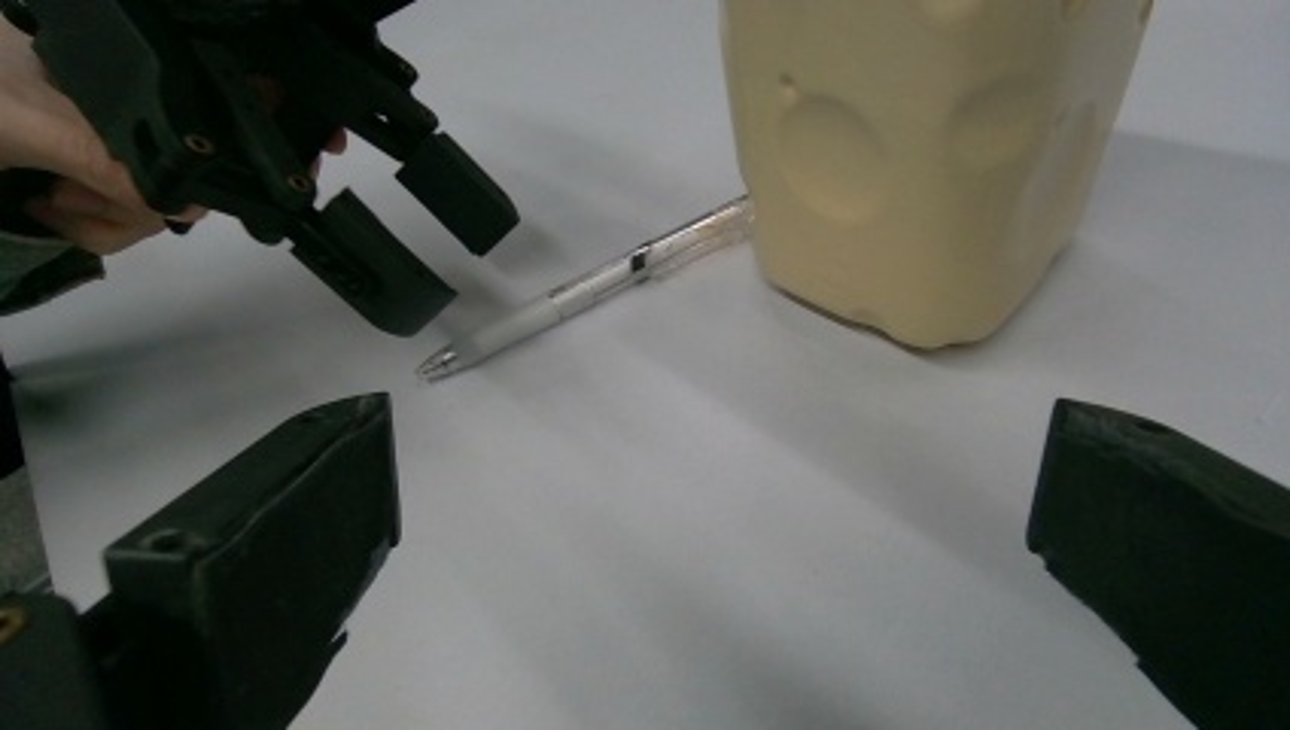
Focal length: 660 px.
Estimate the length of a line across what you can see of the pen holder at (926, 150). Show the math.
Real size ≈ 9.5 cm
Edges: (743, 174), (1096, 174)
Size in pixels = 1096 - 743 = 353 px
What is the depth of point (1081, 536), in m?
0.080
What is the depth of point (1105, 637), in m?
0.133
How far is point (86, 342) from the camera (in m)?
0.315
